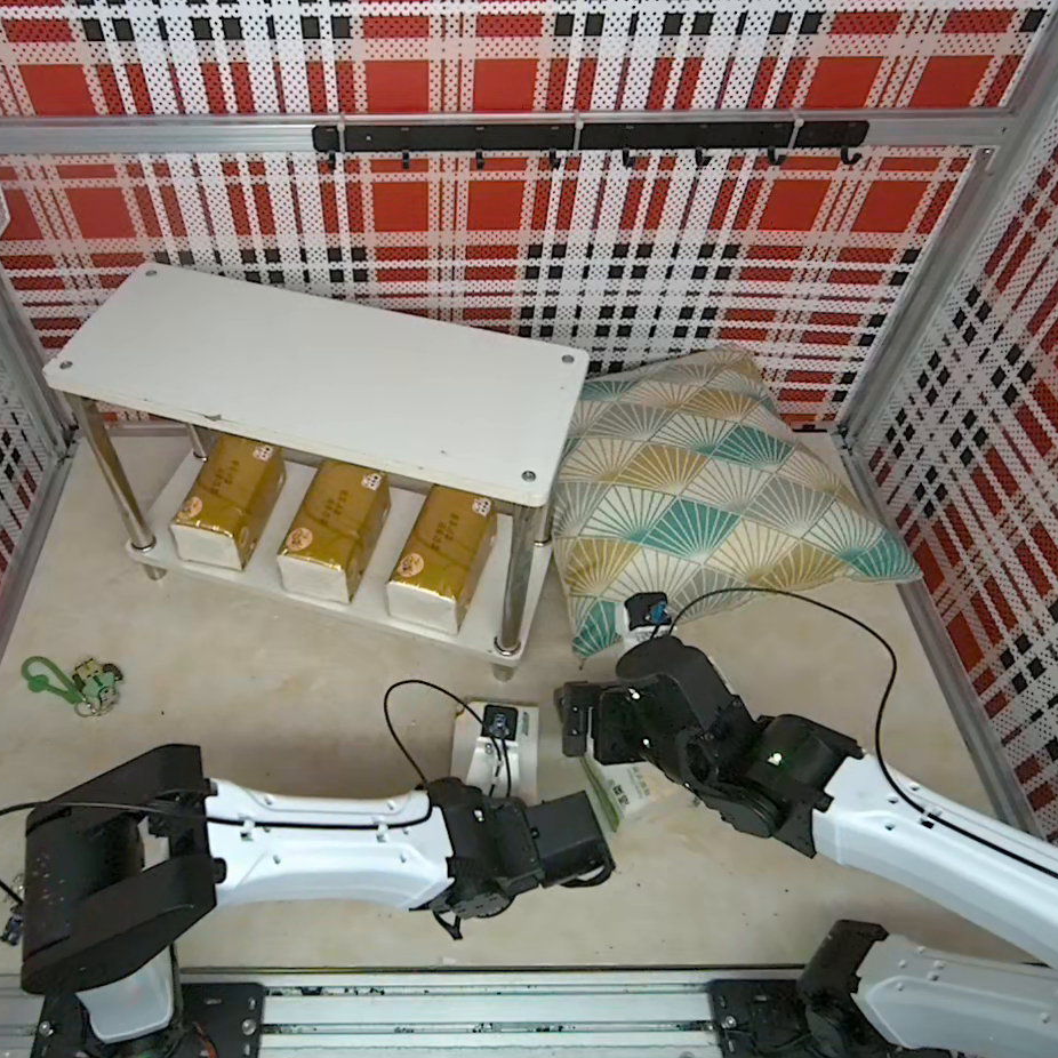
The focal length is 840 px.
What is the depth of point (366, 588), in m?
0.977
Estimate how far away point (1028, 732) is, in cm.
93.0
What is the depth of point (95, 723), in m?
0.946
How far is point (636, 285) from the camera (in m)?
1.119
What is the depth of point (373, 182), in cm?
98.8
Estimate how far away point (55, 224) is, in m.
1.023
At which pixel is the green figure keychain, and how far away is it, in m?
(93, 688), 0.954 m
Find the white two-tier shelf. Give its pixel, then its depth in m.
(392, 472), 0.739 m
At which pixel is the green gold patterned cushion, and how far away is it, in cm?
(686, 479), 95.3 cm
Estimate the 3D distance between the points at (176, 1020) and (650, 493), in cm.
67.4
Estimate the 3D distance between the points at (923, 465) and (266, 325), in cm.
88.7
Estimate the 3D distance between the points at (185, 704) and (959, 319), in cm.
105.4
